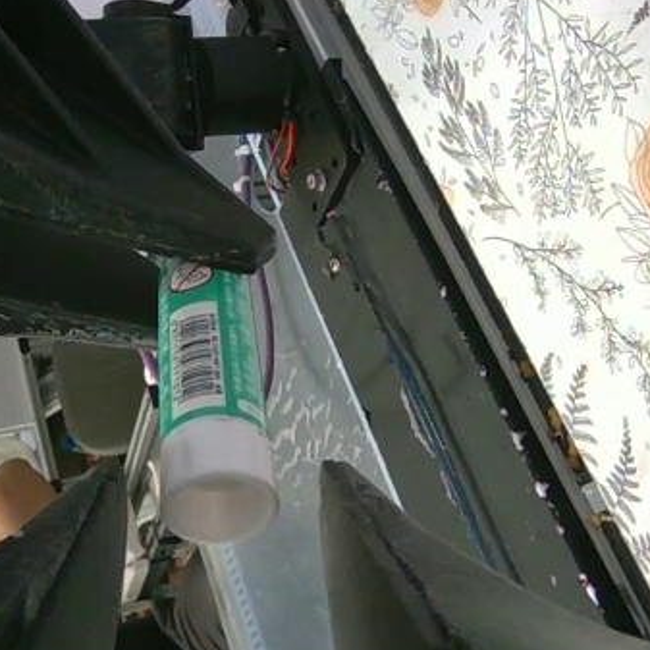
Tell me how wide the glue stick is. Tell me briefly.
=> Close to 1.7 centimeters.
Camera distance of the glue stick? Answer in a sentence.
=> Its depth is about 13.1 centimeters.
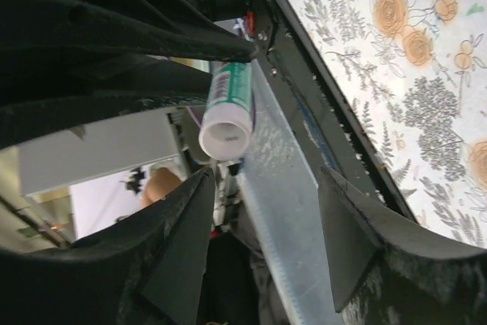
Camera distance of the glue stick? Answer in a sentence.
=> Its depth is about 13.4 centimeters.
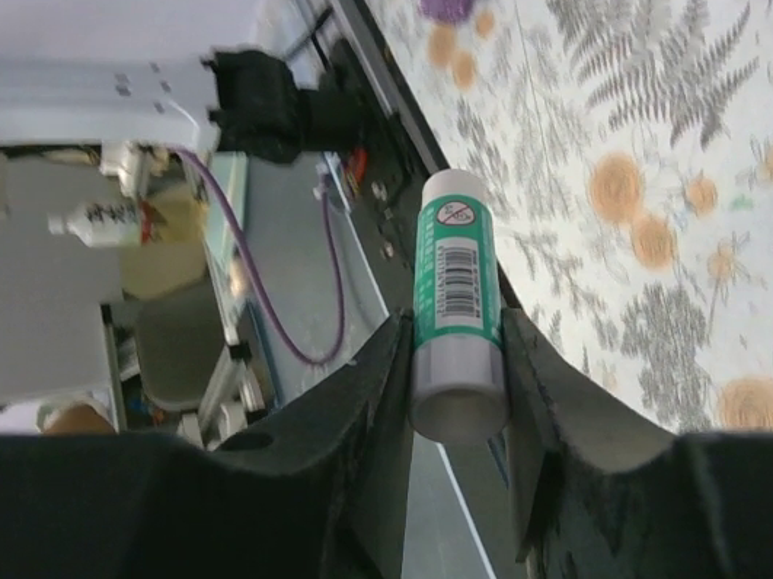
Camera distance of the glue stick located at 459,397? Answer in a sentence.
=> Its depth is about 11.6 centimeters.
